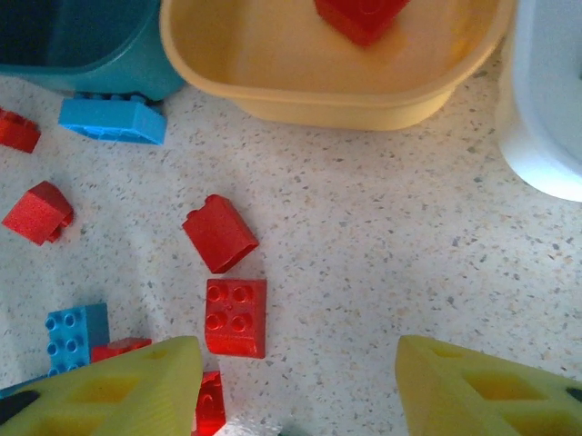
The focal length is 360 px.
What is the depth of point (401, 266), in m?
0.200
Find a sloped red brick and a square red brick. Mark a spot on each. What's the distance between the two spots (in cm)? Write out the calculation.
Sloped red brick: at (220, 232), depth ≈ 21.6 cm
Square red brick: at (237, 316), depth ≈ 19.8 cm
Difference across the image ≈ 4.8 cm
Depth difference = 21.6 - 19.8 = 1.8 cm
Distance = √(difference across the image² + depth difference²) = √(4.8² + 1.8²) = 5.1 cm
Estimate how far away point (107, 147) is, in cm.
26.6
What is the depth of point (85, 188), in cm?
26.7
